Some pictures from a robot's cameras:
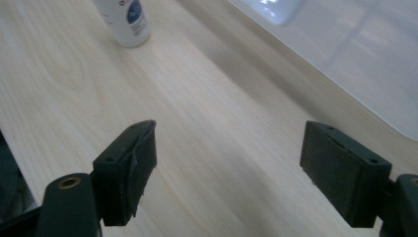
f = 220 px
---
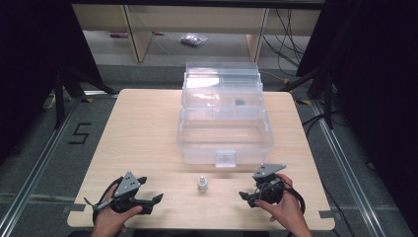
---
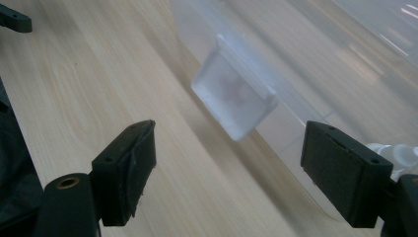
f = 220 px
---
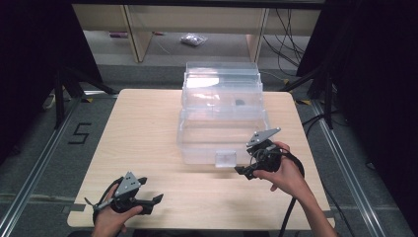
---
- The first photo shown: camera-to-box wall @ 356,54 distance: 17.5 centimeters.
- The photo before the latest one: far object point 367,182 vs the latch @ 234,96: The latch @ 234,96.
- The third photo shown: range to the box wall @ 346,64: 26.1 centimeters.
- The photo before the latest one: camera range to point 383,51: 26.8 centimeters.
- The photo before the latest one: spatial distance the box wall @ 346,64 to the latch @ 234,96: 18.0 centimeters.
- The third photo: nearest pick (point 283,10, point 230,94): Point 230,94.
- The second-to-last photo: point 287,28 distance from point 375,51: 11.3 centimeters.
